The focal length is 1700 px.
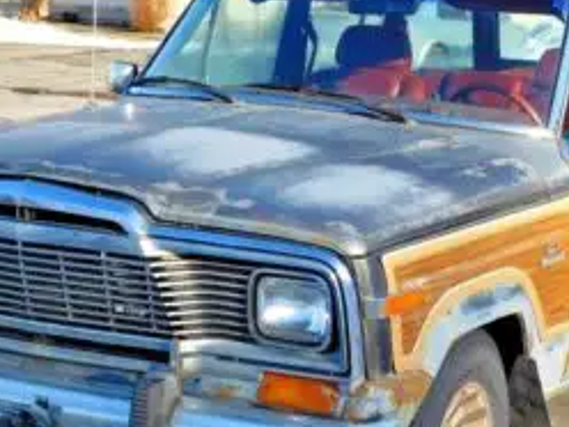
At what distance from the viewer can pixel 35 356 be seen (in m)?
5.12

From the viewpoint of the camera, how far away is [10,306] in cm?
513

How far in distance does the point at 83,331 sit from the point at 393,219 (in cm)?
96

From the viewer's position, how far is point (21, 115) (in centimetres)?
1932

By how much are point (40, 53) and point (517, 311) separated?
25687mm

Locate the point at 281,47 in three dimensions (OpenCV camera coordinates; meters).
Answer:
(-0.01, -0.63, 6.51)

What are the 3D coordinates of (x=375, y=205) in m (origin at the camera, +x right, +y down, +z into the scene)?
(0.26, -0.02, 4.93)

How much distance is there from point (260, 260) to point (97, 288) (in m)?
0.52

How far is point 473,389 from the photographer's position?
209 inches

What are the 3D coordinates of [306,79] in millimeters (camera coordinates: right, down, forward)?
(81, -501, 6364)

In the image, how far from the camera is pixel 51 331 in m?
5.05

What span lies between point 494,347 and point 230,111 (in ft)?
4.58

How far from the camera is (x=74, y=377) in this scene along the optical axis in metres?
5.00

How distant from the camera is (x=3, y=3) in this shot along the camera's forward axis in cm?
4165

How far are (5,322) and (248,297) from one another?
0.81 m

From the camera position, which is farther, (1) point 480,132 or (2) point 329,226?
(1) point 480,132

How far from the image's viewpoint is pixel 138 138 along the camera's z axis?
5457mm

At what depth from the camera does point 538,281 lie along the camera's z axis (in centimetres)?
559

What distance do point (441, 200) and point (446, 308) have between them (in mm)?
335
